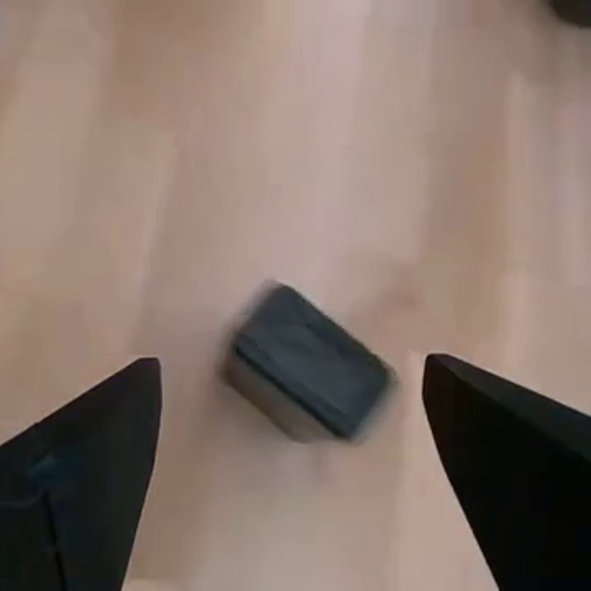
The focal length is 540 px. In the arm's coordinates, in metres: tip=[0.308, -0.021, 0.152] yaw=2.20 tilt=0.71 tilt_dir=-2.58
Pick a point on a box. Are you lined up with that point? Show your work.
Box: pixel (311, 361)
Spot straight below the gripper: (238, 443)
Gap right in the picture: about 0.019 m
Gap up in the picture: about 0.022 m
Picture right, in the arm's axes = (cos(yaw), sin(yaw)) = (cos(2.20), sin(2.20)) = (-0.589, 0.808)
Picture up, in the arm's axes = (-sin(yaw), cos(yaw)) = (-0.808, -0.589)
Move = gap right * picture right + gap up * picture up = 0.019 * (-0.589, 0.808) + 0.022 * (-0.808, -0.589) = (-0.029, 0.002) m
Goal = tip + move = (0.308, -0.021) + (-0.029, 0.002) = (0.279, -0.019) m
Distance to move = sqrt((-0.029)^2 + 0.002^2) = 0.029 m
Lined up (within 0.02 m)? 0.029 >= 0.02, so no
